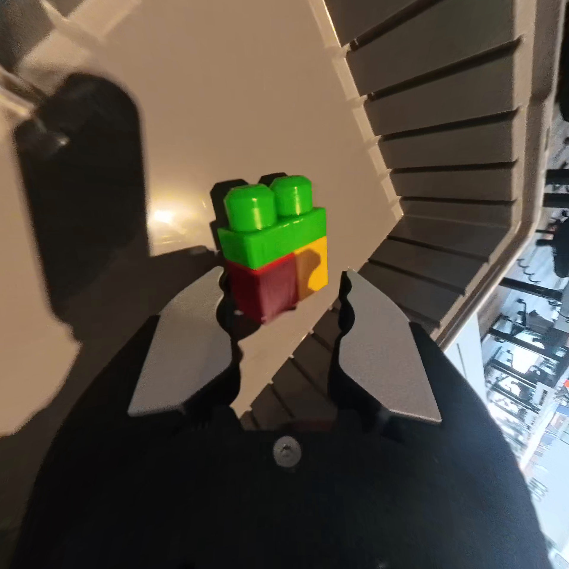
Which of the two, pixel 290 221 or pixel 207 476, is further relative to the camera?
pixel 290 221

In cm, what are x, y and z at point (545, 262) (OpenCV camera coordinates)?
(277.8, -23.2, 254.5)

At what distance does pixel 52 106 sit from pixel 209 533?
0.525 feet

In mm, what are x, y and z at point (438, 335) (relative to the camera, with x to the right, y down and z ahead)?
(115, 38, 178)

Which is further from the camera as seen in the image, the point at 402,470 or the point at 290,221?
the point at 290,221

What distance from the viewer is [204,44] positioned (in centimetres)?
12.2

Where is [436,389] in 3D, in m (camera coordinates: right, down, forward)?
(0.043, 0.030, 0.068)

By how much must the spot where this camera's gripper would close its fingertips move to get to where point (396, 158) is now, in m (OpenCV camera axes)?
(0.094, -0.098, 0.057)

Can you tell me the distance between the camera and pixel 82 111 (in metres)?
0.11

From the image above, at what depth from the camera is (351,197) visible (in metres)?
0.21

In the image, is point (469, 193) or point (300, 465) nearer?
point (300, 465)

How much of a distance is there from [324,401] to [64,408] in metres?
0.17

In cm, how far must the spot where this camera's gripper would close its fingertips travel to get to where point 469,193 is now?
15.9

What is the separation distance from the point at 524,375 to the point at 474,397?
4.77 metres

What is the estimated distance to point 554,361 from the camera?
9.003ft

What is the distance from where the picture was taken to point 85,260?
12.7cm

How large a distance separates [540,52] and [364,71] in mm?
89

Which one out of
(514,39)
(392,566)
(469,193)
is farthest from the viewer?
(469,193)

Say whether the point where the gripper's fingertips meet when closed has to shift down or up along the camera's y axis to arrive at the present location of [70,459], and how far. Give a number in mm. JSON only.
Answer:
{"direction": "down", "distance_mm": 45}

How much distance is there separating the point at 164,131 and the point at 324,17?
0.403 ft

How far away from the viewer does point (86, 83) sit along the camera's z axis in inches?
4.16

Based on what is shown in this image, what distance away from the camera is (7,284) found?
115 mm

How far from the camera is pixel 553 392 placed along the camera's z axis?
264.2 centimetres

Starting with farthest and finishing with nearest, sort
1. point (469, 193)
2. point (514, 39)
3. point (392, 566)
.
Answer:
point (469, 193) > point (514, 39) > point (392, 566)

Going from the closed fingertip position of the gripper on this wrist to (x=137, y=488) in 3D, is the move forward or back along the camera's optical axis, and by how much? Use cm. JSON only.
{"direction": "back", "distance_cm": 10.0}

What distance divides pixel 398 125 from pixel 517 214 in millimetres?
109

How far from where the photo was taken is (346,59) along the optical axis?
162 millimetres
